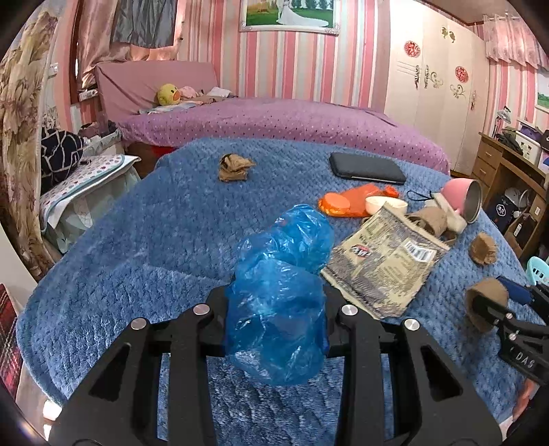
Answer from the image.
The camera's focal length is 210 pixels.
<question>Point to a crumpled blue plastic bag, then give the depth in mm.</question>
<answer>(x=285, y=261), 98 mm</answer>
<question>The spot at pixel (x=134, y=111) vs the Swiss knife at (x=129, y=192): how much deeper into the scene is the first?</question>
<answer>This photo doesn't show any Swiss knife.</answer>
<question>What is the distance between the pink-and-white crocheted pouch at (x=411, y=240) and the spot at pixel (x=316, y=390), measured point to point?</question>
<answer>I can't see the pink-and-white crocheted pouch here.</answer>
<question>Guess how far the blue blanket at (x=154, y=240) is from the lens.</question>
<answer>209 mm or so.</answer>
